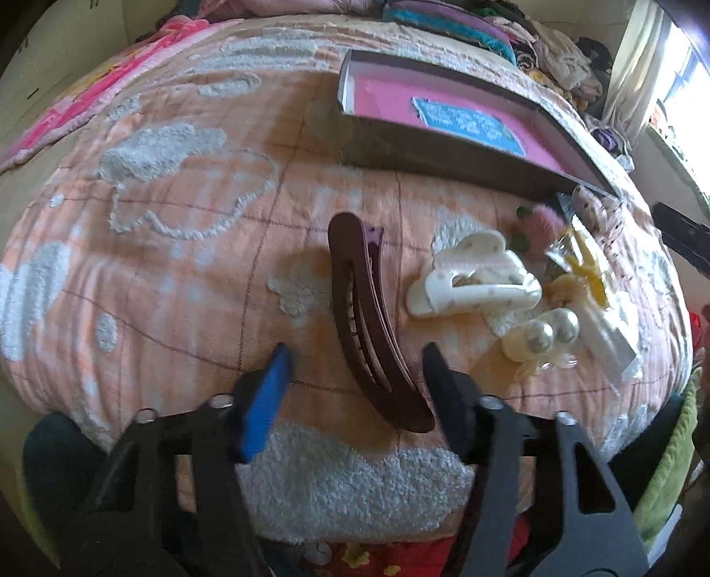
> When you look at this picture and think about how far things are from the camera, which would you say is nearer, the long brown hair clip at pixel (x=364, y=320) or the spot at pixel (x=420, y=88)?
The long brown hair clip at pixel (x=364, y=320) is in front.
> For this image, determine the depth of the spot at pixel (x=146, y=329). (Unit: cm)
Looks like 11.3 centimeters.
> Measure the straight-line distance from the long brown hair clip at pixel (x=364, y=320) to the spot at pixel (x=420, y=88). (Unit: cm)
About 32.7 centimeters.
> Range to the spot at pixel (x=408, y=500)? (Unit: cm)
It's about 10.4 centimeters away.
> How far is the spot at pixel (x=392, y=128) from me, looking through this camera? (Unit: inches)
The camera is 5.9 inches from the spot at pixel (x=392, y=128).
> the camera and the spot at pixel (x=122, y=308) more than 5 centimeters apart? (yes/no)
Yes.
